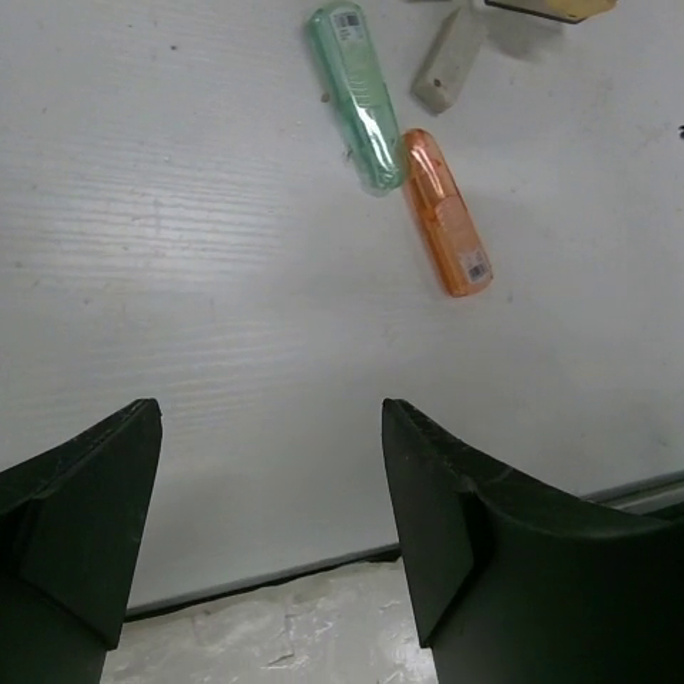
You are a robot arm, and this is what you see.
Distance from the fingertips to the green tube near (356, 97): 17 cm.
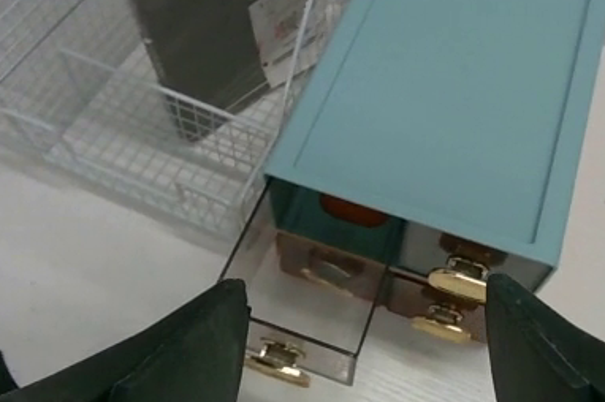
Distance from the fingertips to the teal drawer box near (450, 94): 24 cm.
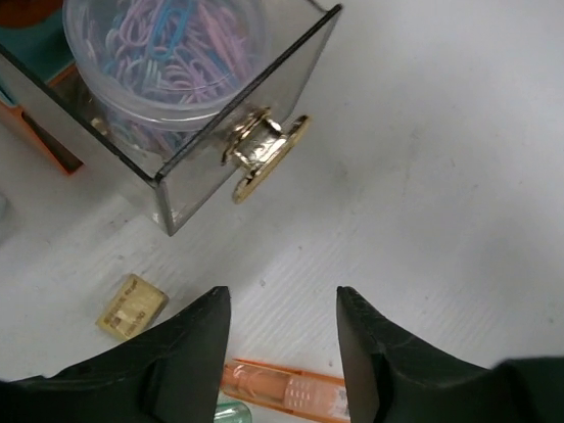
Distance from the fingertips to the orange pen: 10 cm.
